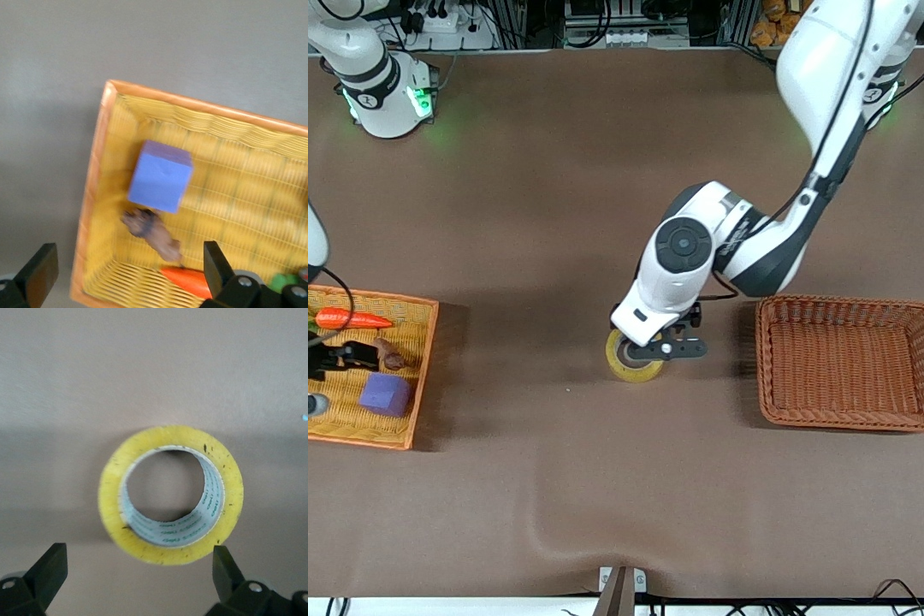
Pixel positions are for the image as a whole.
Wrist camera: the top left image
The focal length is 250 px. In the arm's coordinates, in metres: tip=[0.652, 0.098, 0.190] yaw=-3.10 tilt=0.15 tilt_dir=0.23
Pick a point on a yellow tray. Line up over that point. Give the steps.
Yellow tray: at (95, 192)
Going straight down, the gripper lands at: (152, 192)
Offset right in the image ≈ -0.067 m
Offset up in the image ≈ 0.000 m
Image right, in the arm's axes = (cos(yaw), sin(yaw)) = (cos(-3.10), sin(-3.10)) = (-0.999, -0.042)
Image up, in the arm's axes = (-sin(yaw), cos(yaw)) = (0.042, -0.999)
Move = offset right × image right + offset up × image up = -0.067 × (-0.999, -0.042) + 0.000 × (0.042, -0.999) = (0.067, 0.003) m
New position = tip + move = (0.652, 0.098) + (0.067, 0.003) = (0.719, 0.101) m
Distance to move = √(0.067² + 0.003²) = 0.067 m
Already lined up (within 0.02 m)? 0.067 ≥ 0.02, so no
